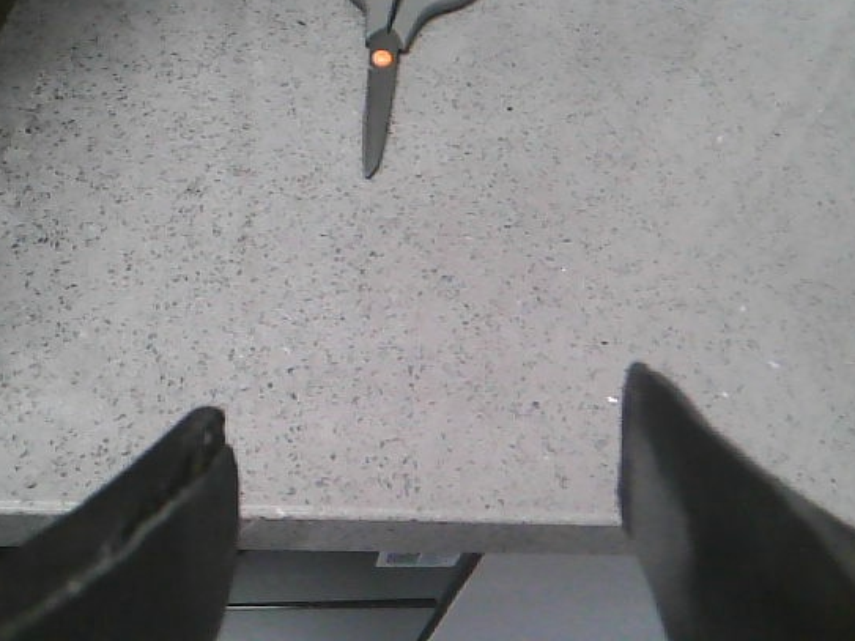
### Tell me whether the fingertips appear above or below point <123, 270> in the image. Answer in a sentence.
The fingertips appear below point <123, 270> in the image.

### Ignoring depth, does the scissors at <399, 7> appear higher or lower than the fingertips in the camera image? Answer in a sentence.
In the camera image, the scissors at <399, 7> appears higher than the fingertips.

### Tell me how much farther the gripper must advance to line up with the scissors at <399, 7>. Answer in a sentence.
Looking down the gripper's axis, the fingertips are behind the scissors at <399, 7> by 36.3 cm.

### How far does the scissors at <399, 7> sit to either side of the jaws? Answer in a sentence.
Seen from the wrist camera, the scissors at <399, 7> is offset from the fingertips by 1.6 cm to the left.

